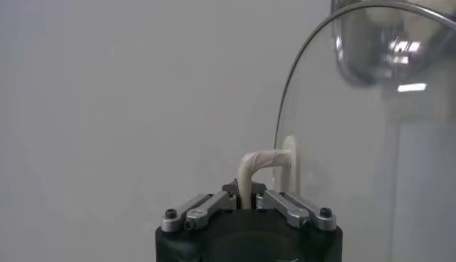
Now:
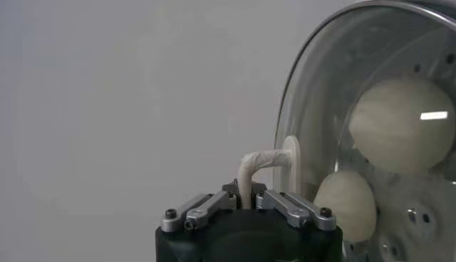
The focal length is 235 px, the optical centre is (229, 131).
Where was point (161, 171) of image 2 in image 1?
[215, 47]
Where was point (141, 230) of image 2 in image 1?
[197, 97]
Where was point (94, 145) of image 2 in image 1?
[159, 23]
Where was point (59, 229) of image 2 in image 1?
[132, 92]
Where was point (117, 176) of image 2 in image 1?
[178, 50]
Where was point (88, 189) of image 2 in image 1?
[155, 60]
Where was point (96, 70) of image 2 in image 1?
out of view
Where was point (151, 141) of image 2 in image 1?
[206, 20]
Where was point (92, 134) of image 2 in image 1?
[157, 13]
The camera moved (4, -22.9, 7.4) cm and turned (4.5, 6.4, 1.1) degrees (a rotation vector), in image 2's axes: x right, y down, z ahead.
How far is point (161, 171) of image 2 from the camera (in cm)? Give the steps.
Match in image 1: (215, 47)
Lens distortion: small
With the camera's turn undone = (215, 47) rotated by (-4.5, -6.4, -1.1) degrees = (188, 67)
Disparity in y = 67 − 171 = -104 px
Pixels from centre = 67 − 131 = -64 px
Depth = (focal length × move down − pixels from centre × move ahead) / disparity = (235 × (-22.9) − (-64) × 7.4) / (-104) = (-5381.5 − (-473.6)) / (-104) = -4907.9 / (-104) = 47.2 cm
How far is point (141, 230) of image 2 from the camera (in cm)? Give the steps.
Match in image 1: (197, 97)
Lens distortion: small
With the camera's turn undone = (197, 97) rotated by (-4.5, -6.4, -1.1) degrees = (170, 116)
Disparity in y = 116 − 230 = -114 px
Pixels from centre = 116 − 131 = -15 px
Depth = (focal length × move down − pixels from centre × move ahead) / disparity = (235 × (-22.9) − (-15) × 7.4) / (-114) = (-5381.5 − (-111)) / (-114) = -5270.5 / (-114) = 46.2 cm
